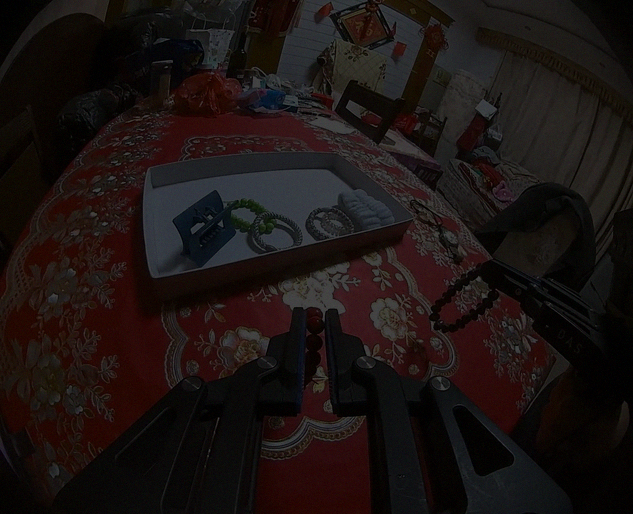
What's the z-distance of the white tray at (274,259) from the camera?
Approximately 0.228 m.

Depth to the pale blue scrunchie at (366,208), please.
The camera is 0.317 m from the pale blue scrunchie at (366,208).

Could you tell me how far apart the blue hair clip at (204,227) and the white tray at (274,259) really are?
~0.075 m

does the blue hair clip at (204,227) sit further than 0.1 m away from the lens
Yes

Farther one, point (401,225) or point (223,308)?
It's point (401,225).

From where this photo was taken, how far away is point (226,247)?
Roughly 0.250 m from the viewpoint.

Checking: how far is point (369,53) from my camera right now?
Its depth is about 2.099 m.

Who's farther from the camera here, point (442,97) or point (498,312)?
Point (442,97) is more distant.

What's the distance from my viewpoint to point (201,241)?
Estimated at 0.226 m.

